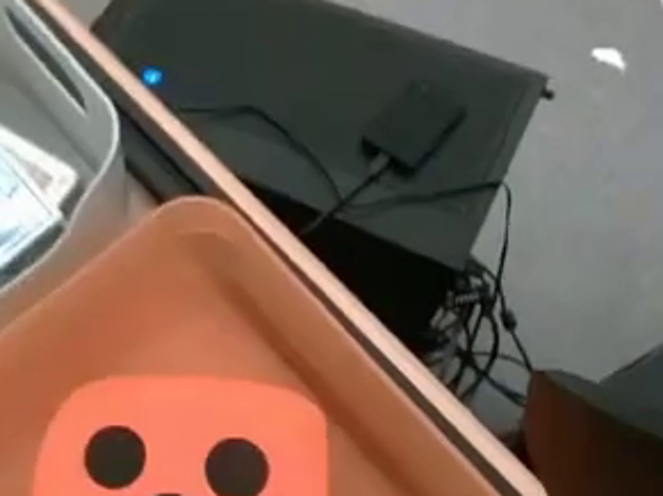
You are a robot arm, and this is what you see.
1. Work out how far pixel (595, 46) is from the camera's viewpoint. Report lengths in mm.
~1414 mm
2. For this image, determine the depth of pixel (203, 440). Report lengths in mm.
~187 mm
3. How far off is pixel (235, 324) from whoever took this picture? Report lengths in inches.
~11.0 in
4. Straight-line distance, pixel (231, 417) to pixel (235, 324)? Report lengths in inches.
~3.6 in
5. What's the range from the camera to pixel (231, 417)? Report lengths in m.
~0.190 m
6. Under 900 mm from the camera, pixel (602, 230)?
no
